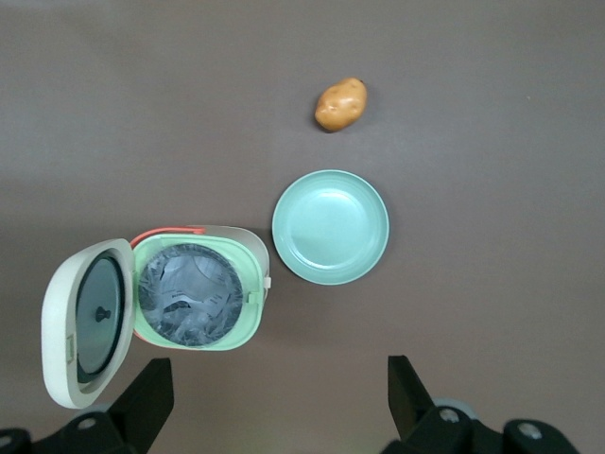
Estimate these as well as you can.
Question: Determine if the end effector, advanced 20 inches along its pointing direction, would still be short of the rice cooker.
[A] No
[B] Yes
Answer: [A] No

Question: How far do I shift left or right to line up with the rice cooker?
[A] left 5.3 inches
[B] right 5.3 inches
Answer: [A] left 5.3 inches

Question: How far left or right should I steer the arm to line up with the lid?
[A] left 8.2 inches
[B] right 8.2 inches
Answer: [A] left 8.2 inches

Question: Need depth of the lid from the camera.
[A] 6.9 inches
[B] 14.1 inches
Answer: [B] 14.1 inches

